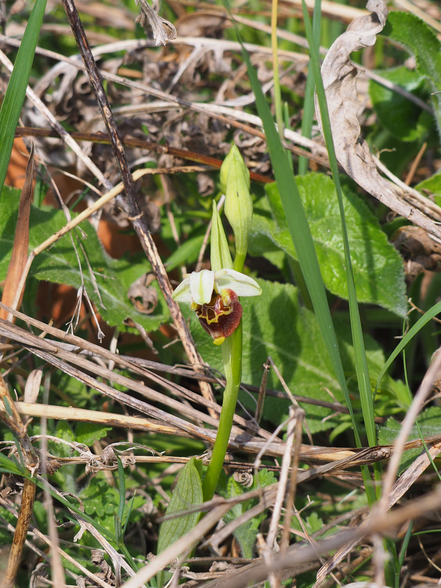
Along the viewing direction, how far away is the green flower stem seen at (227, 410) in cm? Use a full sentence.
The green flower stem seen at (227, 410) sits 17.5 centimetres from the camera.
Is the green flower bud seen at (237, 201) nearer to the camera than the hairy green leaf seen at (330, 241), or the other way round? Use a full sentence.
Between the hairy green leaf seen at (330, 241) and the green flower bud seen at (237, 201), the one that comes first in depth is the green flower bud.
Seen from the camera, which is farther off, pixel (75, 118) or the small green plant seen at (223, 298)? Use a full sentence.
Seen from the camera, of pixel (75, 118) and the small green plant seen at (223, 298) the further one is pixel (75, 118).
